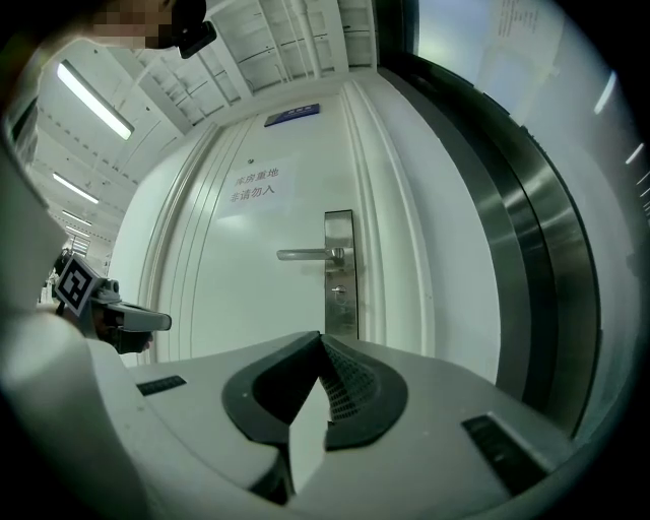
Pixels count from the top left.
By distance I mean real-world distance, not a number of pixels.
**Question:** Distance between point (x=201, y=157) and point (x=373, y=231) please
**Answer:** 1.038 m

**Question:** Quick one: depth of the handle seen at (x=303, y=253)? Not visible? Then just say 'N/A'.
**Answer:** 0.293 m

